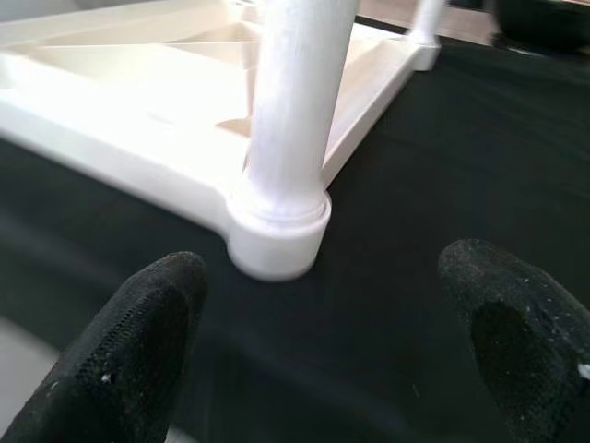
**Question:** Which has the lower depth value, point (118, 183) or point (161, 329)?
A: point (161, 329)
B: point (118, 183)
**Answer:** A

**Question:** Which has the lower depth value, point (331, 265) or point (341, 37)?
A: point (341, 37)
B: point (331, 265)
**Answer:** A

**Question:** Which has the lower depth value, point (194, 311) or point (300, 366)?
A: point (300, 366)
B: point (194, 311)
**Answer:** B

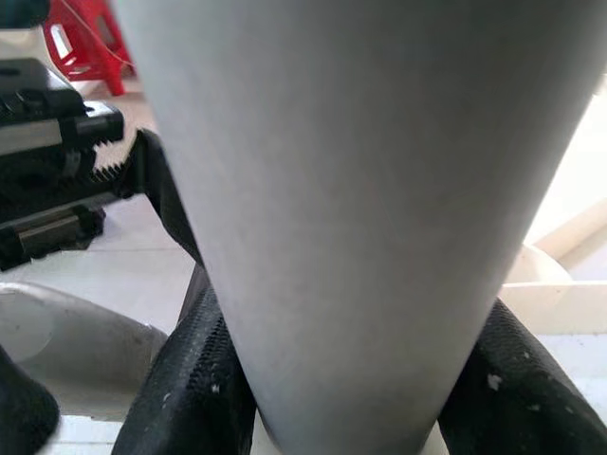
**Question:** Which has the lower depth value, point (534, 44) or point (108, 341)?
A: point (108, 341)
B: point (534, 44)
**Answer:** B

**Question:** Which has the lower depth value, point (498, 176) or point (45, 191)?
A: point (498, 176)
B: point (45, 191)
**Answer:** A

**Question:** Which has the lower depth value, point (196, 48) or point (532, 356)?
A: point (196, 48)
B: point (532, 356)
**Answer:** A

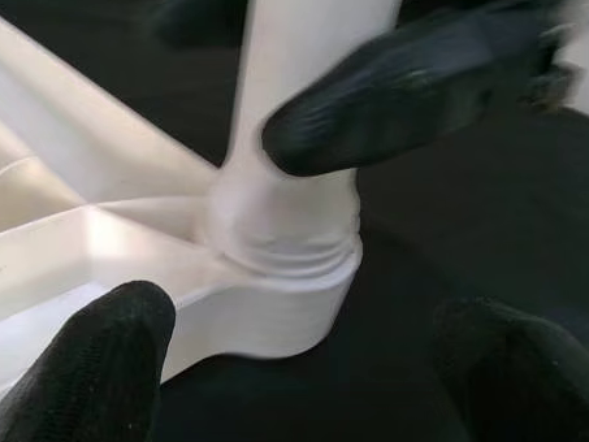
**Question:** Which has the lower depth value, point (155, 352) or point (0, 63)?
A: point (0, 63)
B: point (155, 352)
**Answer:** B

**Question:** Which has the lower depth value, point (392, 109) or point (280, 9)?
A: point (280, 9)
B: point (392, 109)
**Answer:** B

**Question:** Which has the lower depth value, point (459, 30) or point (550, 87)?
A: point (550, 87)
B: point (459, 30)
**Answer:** B

